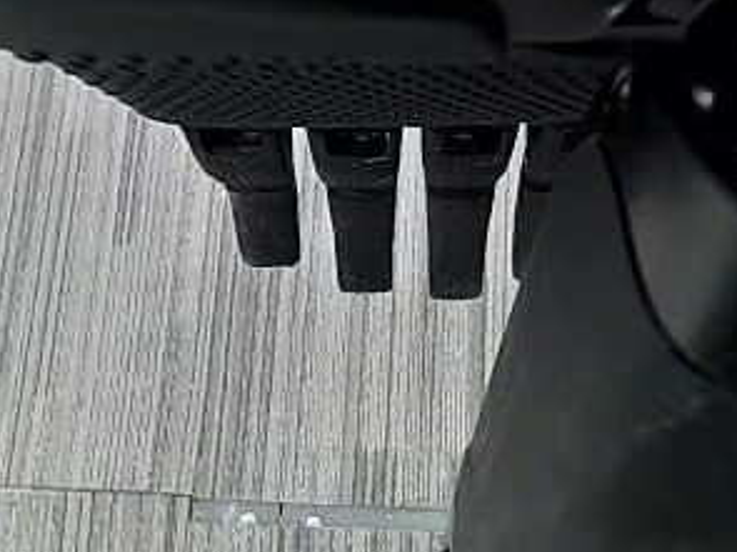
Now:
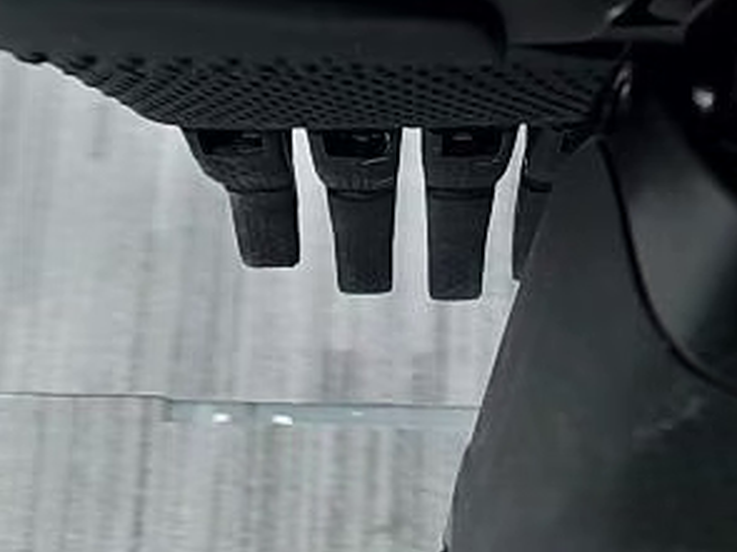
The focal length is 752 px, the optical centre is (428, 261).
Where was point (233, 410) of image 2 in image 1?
[261, 511]
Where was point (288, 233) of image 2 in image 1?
on the gripper
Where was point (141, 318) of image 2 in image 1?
[165, 411]
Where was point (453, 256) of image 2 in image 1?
on the gripper
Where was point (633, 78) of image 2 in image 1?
on the gripper
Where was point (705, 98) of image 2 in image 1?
on the gripper
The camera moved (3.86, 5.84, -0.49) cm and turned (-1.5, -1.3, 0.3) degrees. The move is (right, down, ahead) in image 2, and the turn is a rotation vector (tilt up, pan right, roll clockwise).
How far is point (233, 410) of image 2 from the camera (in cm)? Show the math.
In image 1: (261, 511)
Lens distortion: small
Without the rotation = (261, 511) rotated by (1.5, 1.3, -0.3) degrees = (281, 489)
Parallax in y = 489 - 410 = 79 px
Pixels from centre = 489 - 261 = 228 px
Depth = (focal length · move down - pixels from centre · move ahead) / parallax = (752 · 5.84 - 228 · (-0.49)) / 79 = (4391.68 - (-111.72)) / 79 = 4503.4 / 79 = 57.0 cm
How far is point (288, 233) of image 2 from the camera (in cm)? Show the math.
In image 1: it moves with the camera, so can't triangulate
Estimated depth ≈ 16.7 cm
